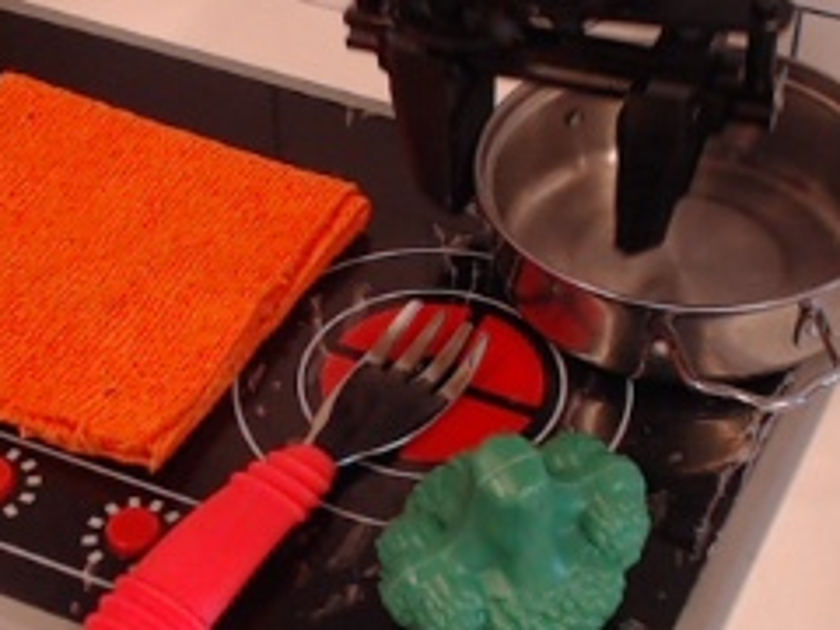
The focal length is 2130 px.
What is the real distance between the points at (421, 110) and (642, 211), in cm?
5.6
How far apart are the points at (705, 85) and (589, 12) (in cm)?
3.1
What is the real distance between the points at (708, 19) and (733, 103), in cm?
2.3
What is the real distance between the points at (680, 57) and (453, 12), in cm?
5.7
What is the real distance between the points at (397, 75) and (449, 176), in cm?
3.1
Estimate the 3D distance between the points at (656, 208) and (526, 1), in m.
0.058
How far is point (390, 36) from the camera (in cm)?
47.8
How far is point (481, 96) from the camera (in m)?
0.510
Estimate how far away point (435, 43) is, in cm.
47.8
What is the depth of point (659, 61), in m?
0.462
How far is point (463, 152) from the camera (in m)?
0.508
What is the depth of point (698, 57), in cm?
45.8
